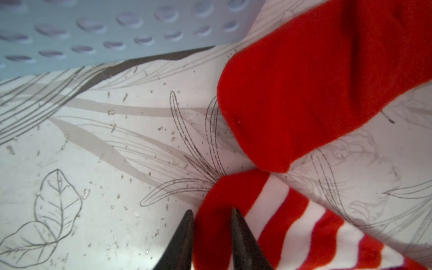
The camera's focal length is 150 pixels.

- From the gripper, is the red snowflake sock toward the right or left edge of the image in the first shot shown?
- Right.
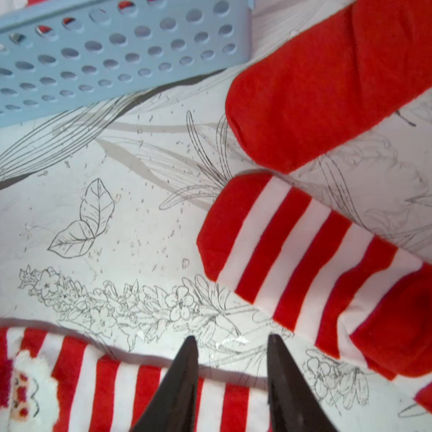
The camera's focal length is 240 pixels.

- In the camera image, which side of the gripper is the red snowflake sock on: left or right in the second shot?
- Right.
